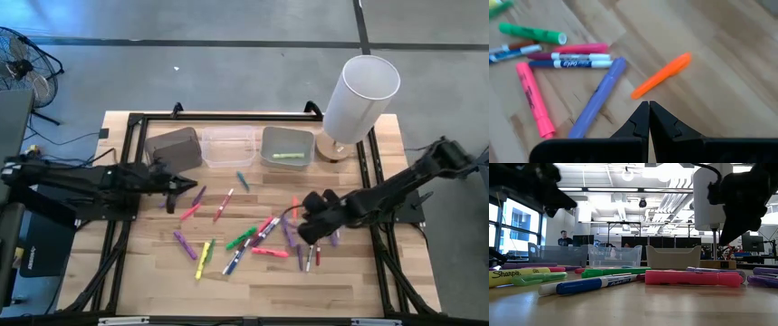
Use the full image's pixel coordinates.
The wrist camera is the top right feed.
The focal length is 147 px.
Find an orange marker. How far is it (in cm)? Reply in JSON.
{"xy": [661, 75], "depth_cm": 18.0}
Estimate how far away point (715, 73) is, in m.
0.17
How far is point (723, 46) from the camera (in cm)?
17.8
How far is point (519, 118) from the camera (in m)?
0.22
